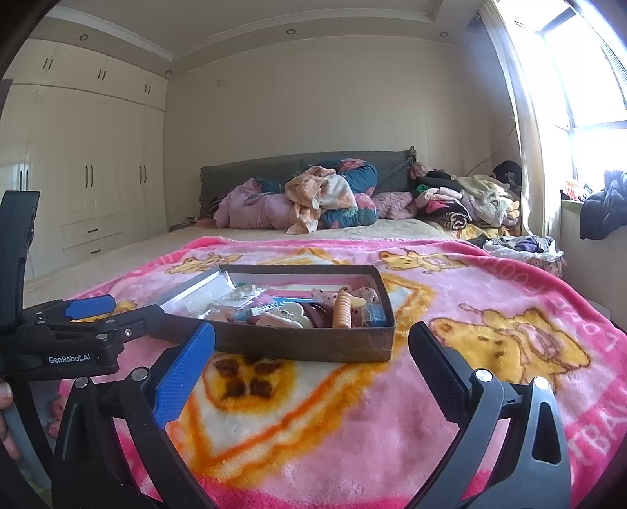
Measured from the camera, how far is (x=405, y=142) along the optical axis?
2078 mm

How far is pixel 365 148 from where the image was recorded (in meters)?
2.16

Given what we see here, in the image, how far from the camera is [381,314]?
239 mm

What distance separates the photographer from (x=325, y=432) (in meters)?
0.14

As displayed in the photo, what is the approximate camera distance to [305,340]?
0.21m

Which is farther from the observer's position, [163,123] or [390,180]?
[163,123]

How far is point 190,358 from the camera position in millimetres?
84

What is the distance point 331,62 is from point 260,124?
1.08 meters

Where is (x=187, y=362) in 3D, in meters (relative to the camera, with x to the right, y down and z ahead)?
(-0.050, 0.042, 0.081)

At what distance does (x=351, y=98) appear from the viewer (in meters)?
2.06

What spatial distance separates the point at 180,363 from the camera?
76 millimetres

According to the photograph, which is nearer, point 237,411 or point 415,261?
point 237,411

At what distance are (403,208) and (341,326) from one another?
5.345 ft

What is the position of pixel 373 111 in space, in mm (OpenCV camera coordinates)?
(629, -1471, 2059)

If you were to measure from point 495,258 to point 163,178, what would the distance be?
10.848 ft

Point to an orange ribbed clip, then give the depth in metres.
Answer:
(342, 311), 0.234 metres

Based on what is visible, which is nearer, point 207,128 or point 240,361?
point 240,361

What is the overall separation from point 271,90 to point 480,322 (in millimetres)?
2773
